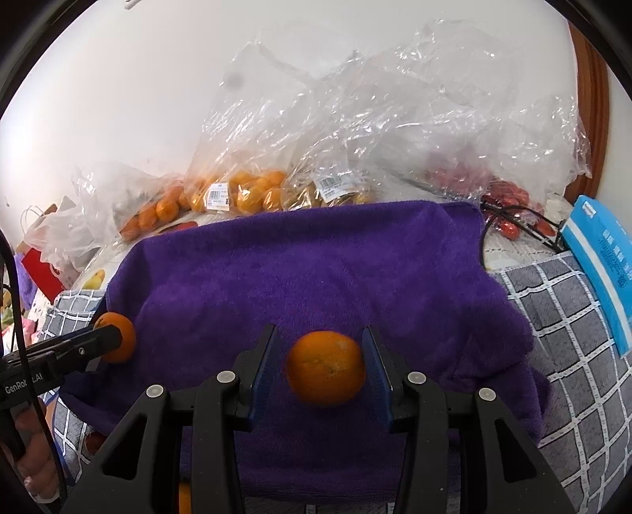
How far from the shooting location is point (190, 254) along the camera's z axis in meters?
0.230

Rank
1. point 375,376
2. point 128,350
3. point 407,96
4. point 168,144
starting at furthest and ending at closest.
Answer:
point 168,144 → point 407,96 → point 128,350 → point 375,376

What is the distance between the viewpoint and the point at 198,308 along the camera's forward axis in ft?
0.618

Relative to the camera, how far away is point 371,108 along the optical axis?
0.649 ft

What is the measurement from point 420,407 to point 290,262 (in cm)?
16.7

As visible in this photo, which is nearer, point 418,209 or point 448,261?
point 448,261

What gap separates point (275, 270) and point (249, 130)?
19.9 centimetres

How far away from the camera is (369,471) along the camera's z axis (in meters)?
0.090

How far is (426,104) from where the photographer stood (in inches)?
6.27

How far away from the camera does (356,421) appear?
112 mm

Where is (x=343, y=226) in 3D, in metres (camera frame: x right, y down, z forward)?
(0.020, -0.038, 0.213)

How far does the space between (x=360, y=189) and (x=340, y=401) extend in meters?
0.196

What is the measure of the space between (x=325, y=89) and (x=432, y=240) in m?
0.225

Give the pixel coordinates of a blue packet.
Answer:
[604,269]

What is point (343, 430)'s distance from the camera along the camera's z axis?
0.110m

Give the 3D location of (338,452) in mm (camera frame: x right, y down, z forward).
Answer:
(9, 96, 101)

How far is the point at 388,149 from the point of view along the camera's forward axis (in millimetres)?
207

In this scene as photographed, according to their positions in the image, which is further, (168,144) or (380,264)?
(168,144)
